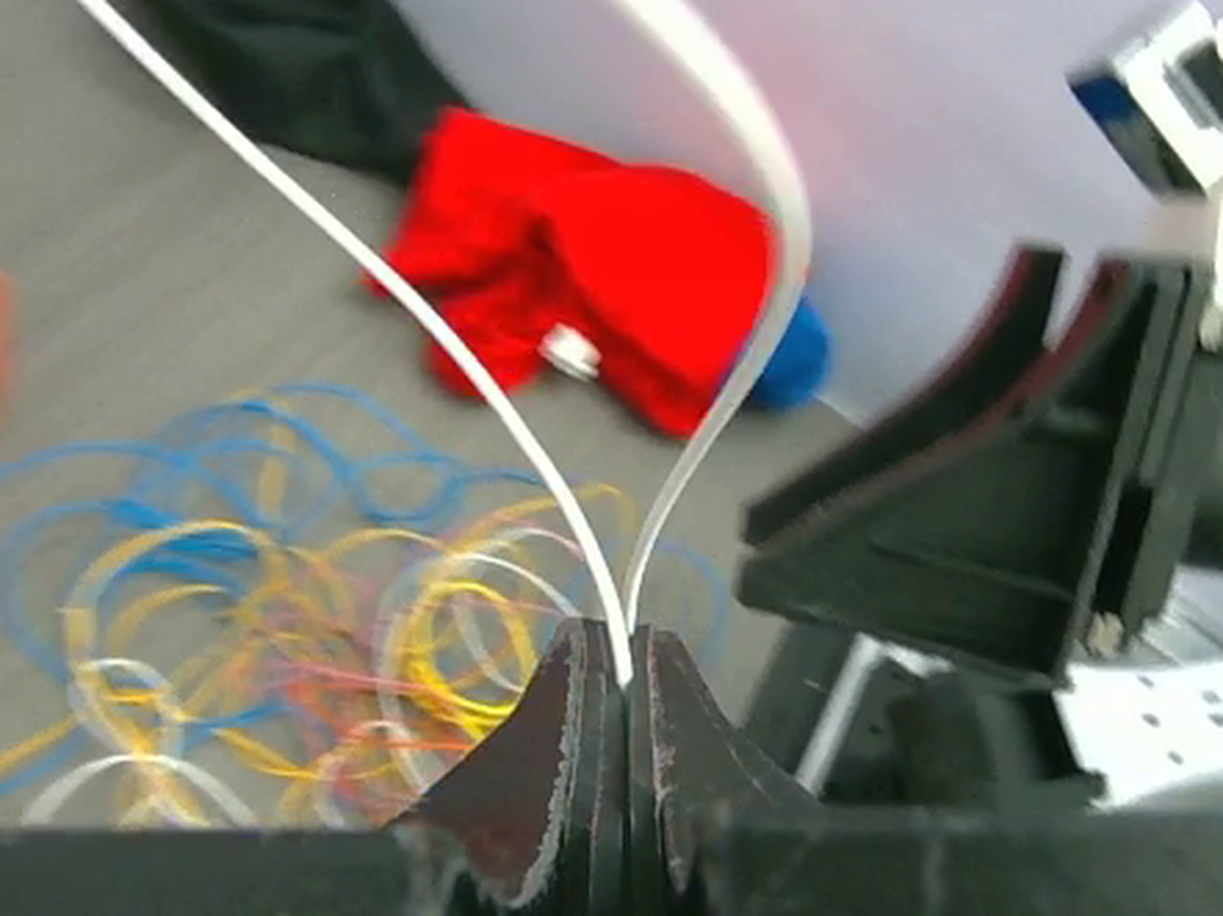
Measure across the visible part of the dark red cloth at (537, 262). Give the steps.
Physical size: about 20.6 cm
Opposite edges: (402, 223), (747, 323)
Apparent size = sqrt((747 - 402)^2 + (323 - 223)^2) = 359 px
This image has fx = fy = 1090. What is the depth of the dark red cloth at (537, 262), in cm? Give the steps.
Distance = focal length * physical size / apparent size = 1090 * 20.6 / 359 = 62.5 cm
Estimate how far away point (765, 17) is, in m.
0.634
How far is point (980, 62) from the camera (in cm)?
59.6
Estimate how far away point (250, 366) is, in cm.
56.4
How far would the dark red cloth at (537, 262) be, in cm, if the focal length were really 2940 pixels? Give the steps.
Distance = focal length * physical size / apparent size = 2940 * 20.6 / 359 = 168.7 cm
